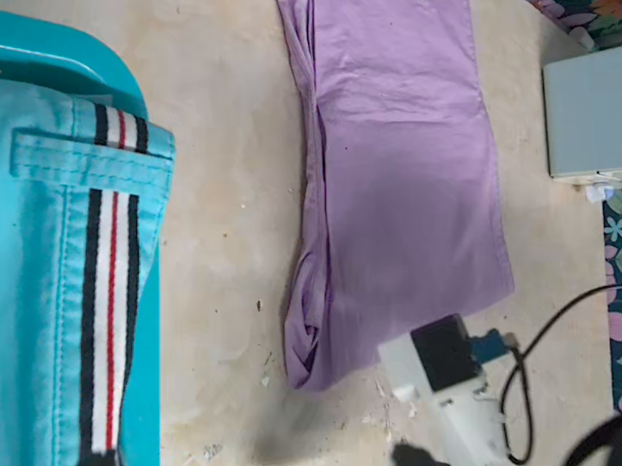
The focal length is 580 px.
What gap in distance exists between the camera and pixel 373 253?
448mm

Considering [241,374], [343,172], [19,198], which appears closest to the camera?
[19,198]

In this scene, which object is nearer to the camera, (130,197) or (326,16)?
(130,197)

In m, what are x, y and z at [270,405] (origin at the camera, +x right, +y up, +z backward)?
(-0.028, -0.102, -0.390)

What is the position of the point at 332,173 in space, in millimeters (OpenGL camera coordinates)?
(13, 42, -413)

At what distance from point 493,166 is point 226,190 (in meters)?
0.32

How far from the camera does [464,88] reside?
20.92 inches

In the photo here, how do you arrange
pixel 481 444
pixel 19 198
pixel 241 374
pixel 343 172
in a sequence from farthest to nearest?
pixel 343 172
pixel 241 374
pixel 481 444
pixel 19 198

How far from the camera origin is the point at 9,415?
177 millimetres

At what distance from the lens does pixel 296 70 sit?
0.41m

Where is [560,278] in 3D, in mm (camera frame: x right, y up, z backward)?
(298, -46, -734)

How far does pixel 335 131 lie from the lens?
41.7cm

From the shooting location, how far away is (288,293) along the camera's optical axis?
15.93 inches

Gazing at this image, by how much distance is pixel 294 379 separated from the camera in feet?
1.30

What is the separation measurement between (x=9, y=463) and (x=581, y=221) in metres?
0.76

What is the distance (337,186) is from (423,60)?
0.15 metres

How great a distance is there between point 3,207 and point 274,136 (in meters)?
0.24

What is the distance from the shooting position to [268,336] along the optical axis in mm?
391

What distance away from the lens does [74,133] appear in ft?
0.60

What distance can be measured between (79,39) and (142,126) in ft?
0.13

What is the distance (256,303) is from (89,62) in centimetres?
21.5

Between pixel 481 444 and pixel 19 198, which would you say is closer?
pixel 19 198

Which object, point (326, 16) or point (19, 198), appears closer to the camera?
point (19, 198)
